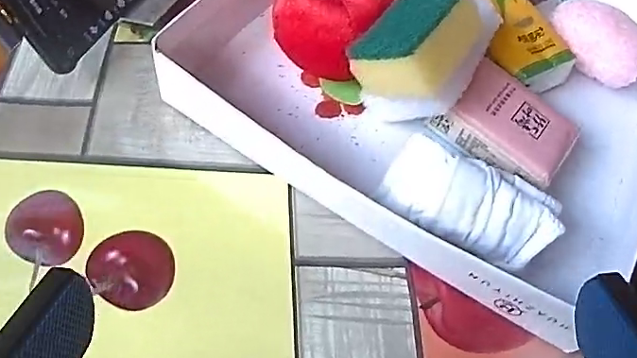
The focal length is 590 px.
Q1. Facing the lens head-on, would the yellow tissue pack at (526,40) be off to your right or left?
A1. left

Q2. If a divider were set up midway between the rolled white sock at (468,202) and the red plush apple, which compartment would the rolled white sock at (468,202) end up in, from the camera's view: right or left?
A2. right

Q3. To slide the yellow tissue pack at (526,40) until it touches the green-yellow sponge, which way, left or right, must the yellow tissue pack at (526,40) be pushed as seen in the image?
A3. left

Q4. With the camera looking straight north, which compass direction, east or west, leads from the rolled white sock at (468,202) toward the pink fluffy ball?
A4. east

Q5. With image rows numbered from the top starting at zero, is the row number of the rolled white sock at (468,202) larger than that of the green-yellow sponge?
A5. yes

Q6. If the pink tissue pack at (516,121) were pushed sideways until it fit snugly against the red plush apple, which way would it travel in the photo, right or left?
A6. left

